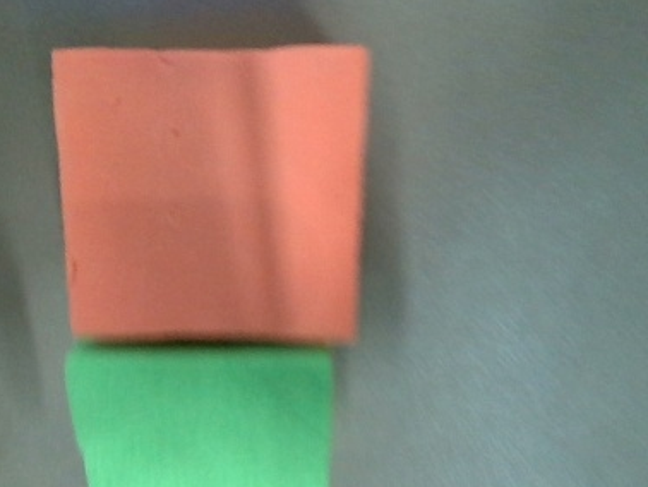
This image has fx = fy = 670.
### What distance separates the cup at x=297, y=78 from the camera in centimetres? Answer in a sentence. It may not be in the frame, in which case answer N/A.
N/A

### At which pixel can you see the orange block, and how far away, in centimetres? It may not be in the frame, in which case answer N/A.
x=213, y=194, 13.4 cm

### Let me know the depth of the green block at x=210, y=462. (in centimetres) Tell me briefly. It may not be in the frame, in which case answer N/A.
Close to 14.5 cm.

